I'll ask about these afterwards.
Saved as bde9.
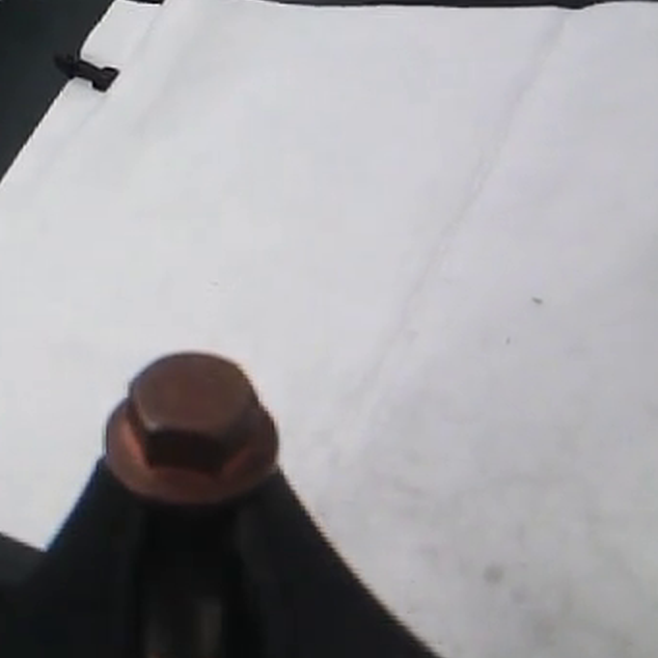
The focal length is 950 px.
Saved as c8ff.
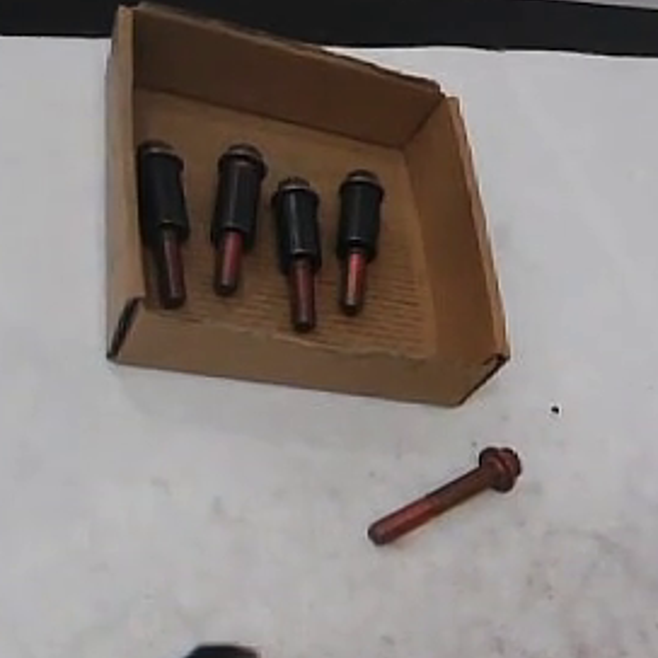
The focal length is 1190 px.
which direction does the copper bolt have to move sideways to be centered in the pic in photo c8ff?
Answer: left
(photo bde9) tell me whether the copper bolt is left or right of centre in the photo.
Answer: left
